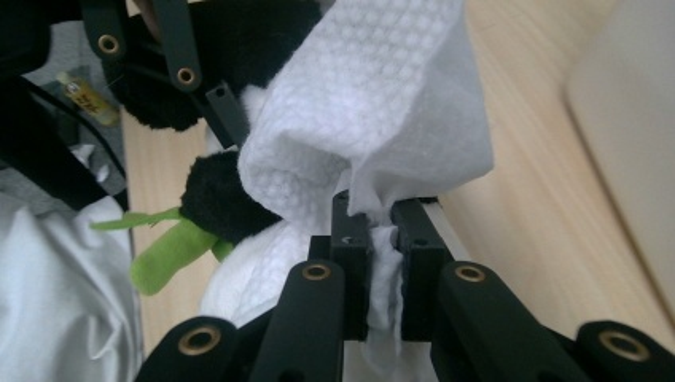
Straight-line distance, the white wipe at (374, 102) to pixel (513, 365): 5.5 centimetres.
The distance from the camera to the white wipe at (374, 102) is 7.6 centimetres.
As the crow flies, pixel (459, 271) to pixel (565, 331) is 18.1 centimetres.
